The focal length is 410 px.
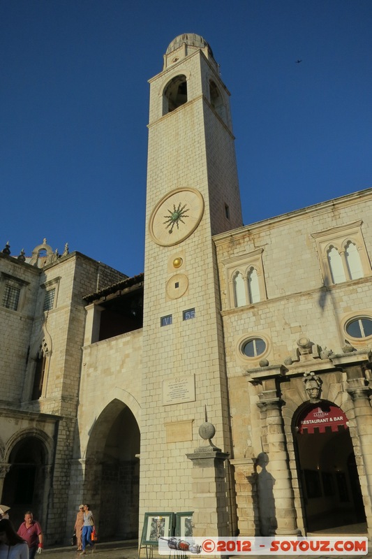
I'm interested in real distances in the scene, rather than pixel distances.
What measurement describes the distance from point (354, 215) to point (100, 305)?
13.1m

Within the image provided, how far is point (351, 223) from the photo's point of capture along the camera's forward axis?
544 inches

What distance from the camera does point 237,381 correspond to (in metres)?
13.9

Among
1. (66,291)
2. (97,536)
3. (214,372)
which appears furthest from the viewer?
(66,291)

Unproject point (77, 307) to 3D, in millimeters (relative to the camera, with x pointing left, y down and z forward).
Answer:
(5517, 1442, 21109)

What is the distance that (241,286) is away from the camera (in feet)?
50.2

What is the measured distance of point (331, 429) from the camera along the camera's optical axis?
12180mm

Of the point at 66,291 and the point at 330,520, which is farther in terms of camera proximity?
the point at 66,291

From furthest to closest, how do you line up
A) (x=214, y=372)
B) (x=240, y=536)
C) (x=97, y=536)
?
(x=97, y=536) → (x=214, y=372) → (x=240, y=536)

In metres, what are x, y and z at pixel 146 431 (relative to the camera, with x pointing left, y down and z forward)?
(1.44, 5.49, 14.96)

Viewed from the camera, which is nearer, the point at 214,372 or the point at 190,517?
the point at 190,517

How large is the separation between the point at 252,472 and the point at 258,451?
654 mm

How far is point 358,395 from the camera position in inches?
448

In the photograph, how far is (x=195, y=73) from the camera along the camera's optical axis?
2119cm

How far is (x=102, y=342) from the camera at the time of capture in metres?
19.8

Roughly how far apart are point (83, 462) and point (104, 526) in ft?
9.63

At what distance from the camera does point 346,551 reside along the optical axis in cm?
984

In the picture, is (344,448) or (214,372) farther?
(344,448)

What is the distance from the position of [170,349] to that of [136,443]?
284 inches

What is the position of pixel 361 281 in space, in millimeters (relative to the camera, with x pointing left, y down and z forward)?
(-5471, 76, 12875)

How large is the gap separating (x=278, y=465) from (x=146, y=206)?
1238 cm

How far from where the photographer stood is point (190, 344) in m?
15.1

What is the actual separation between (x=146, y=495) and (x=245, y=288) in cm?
784
